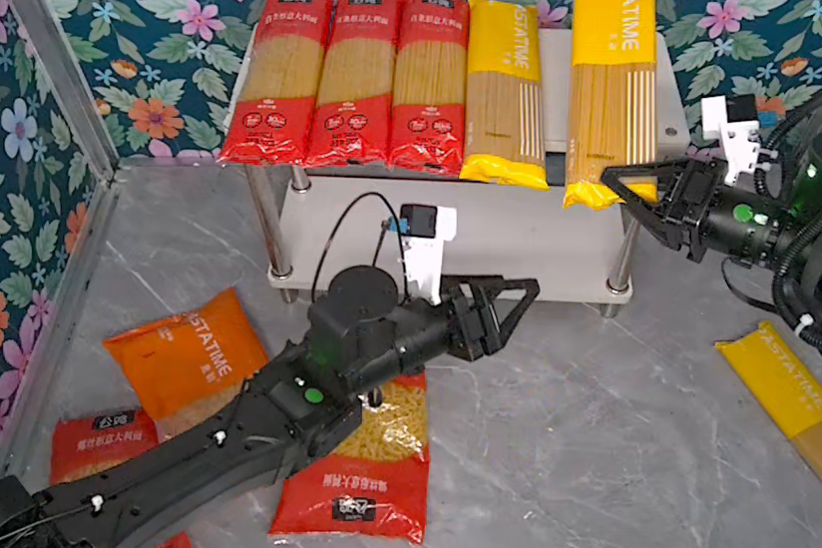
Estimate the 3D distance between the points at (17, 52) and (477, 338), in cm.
79.6
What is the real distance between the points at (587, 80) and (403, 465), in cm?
50.4
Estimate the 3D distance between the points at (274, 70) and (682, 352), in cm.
65.8
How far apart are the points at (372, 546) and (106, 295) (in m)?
0.54
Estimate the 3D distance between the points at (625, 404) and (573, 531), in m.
0.18
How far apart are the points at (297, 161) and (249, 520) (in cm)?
44.3
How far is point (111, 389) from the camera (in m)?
0.97
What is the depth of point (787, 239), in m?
0.58
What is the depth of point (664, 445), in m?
0.93
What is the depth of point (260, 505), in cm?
87.9
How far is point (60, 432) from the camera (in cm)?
91.1
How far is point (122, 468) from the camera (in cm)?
49.0
